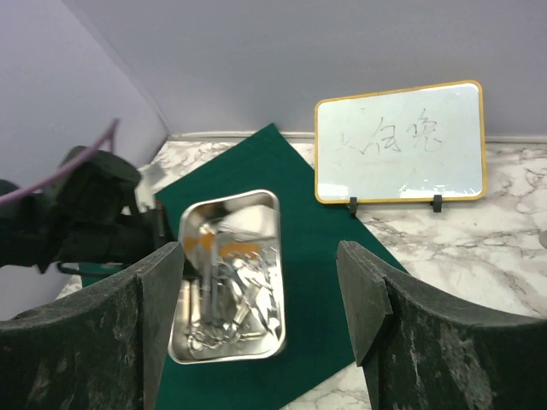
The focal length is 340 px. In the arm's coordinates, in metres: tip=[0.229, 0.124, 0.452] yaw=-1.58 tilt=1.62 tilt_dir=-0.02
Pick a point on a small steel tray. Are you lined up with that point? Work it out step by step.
Small steel tray: pixel (220, 238)
Where the gripper would land if lowered straight down: below the image
Error right in the image ≈ -0.114 m
Error up in the image ≈ 0.163 m
Image right, in the arm's axes = (cos(yaw), sin(yaw)) = (cos(-1.58), sin(-1.58)) = (-0.009, -1.000)
Image up, in the arm's axes = (-sin(yaw), cos(yaw)) = (1.000, -0.009)
Move = error right · image right + error up · image up = -0.114 · (-0.009, -1.000) + 0.163 · (1.000, -0.009) = (0.164, 0.113) m
Target = tip + move = (0.229, 0.124) + (0.164, 0.113) = (0.393, 0.237) m
Distance to move = √(0.164² + 0.113²) = 0.199 m
Lined up (within 0.02 m)? 0.199 ≥ 0.02, so no
